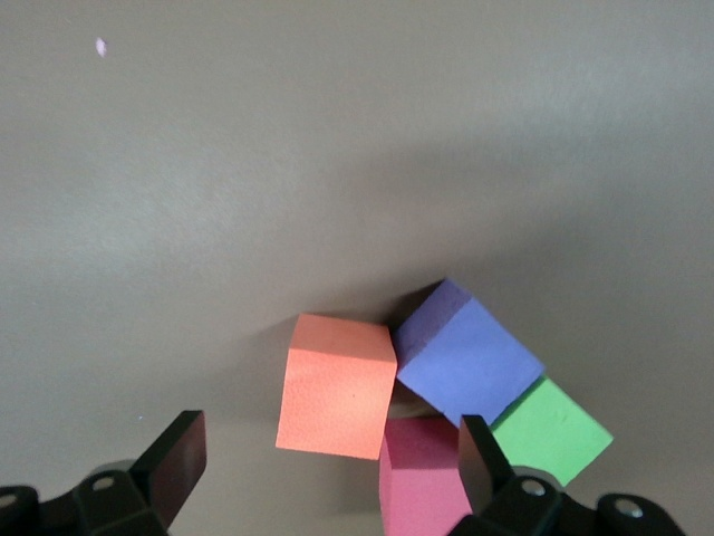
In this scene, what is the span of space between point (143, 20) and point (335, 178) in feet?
0.47

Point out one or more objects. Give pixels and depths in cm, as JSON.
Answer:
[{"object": "orange foam cube", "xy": [336, 385], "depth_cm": 23.4}]

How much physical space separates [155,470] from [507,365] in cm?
18.6

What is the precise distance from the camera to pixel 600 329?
30.3 centimetres

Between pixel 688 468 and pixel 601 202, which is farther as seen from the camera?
pixel 688 468

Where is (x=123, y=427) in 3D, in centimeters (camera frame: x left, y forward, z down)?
(16.5, 29.8, 10.7)

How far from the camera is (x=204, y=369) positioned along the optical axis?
0.29 m

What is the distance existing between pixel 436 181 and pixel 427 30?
0.09m

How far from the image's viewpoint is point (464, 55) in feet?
0.87

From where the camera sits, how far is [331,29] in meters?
0.26

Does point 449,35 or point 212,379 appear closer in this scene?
point 449,35

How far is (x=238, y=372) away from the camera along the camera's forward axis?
0.29 metres

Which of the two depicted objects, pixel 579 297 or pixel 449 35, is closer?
pixel 449 35

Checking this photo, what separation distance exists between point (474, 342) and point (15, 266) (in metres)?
0.29

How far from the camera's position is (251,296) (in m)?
0.29

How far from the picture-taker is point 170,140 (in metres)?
0.26

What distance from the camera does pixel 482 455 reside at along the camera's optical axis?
0.402 feet

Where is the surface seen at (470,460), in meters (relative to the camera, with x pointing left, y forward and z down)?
(-0.034, 0.135, 0.059)
